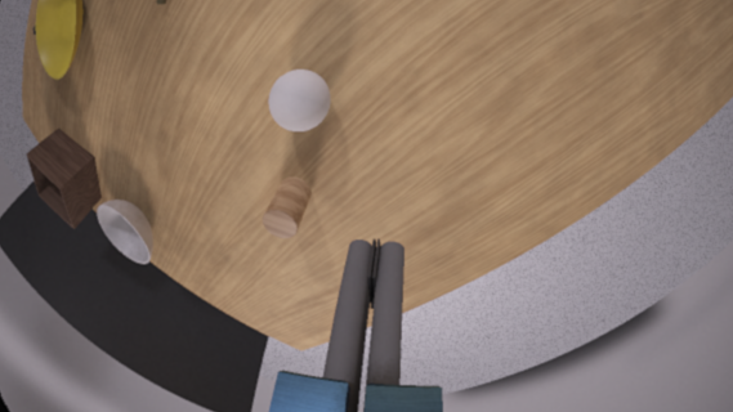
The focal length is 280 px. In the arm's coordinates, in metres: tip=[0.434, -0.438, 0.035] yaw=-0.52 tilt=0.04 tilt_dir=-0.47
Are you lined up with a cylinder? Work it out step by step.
Cylinder: at (287, 207)
Where the gripper would land: (388, 136)
Error right in the picture ≈ -0.076 m
Error up in the picture ≈ -0.042 m
Picture right, in the arm's axes = (cos(yaw), sin(yaw)) = (cos(-0.52), sin(-0.52)) = (0.868, -0.497)
Picture up, in the arm's axes = (-sin(yaw), cos(yaw)) = (0.497, 0.868)
Move = error right × picture right + error up × picture up = -0.076 × (0.868, -0.497) + (-0.042) × (0.497, 0.868) = (-0.087, 0.001) m
Target = tip + move = (0.434, -0.438) + (-0.087, 0.001) = (0.347, -0.437) m
Length of the move = √((-0.087)² + 0.001²) = 0.087 m
Lined up (within 0.02 m)? 0.087 ≥ 0.02, so no
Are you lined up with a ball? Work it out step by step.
Ball: at (299, 101)
Where the gripper would land: (388, 136)
Error right in the picture ≈ -0.053 m
Error up in the picture ≈ 0.042 m
Picture right, in the arm's axes = (cos(yaw), sin(yaw)) = (cos(-0.52), sin(-0.52)) = (0.868, -0.497)
Picture up, in the arm's axes = (-sin(yaw), cos(yaw)) = (0.497, 0.868)
Move = error right × picture right + error up × picture up = -0.053 × (0.868, -0.497) + 0.042 × (0.497, 0.868) = (-0.025, 0.063) m
Target = tip + move = (0.434, -0.438) + (-0.025, 0.063) = (0.409, -0.375) m
Length of the move = √((-0.025)² + 0.063²) = 0.068 m
Lined up (within 0.02 m)? 0.068 ≥ 0.02, so no
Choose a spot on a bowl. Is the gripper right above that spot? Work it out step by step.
Bowl: at (125, 231)
Where the gripper would land: (388, 136)
Error right in the picture ≈ -0.388 m
Error up in the picture ≈ -0.123 m
Picture right, in the arm's axes = (cos(yaw), sin(yaw)) = (cos(-0.52), sin(-0.52)) = (0.868, -0.497)
Picture up, in the arm's axes = (-sin(yaw), cos(yaw)) = (0.497, 0.868)
Move = error right × picture right + error up × picture up = -0.388 × (0.868, -0.497) + (-0.123) × (0.497, 0.868) = (-0.398, 0.086) m
Target = tip + move = (0.434, -0.438) + (-0.398, 0.086) = (0.036, -0.352) m
Length of the move = √((-0.398)² + 0.086²) = 0.407 m
Lined up (within 0.02 m)? 0.407 ≥ 0.02, so no
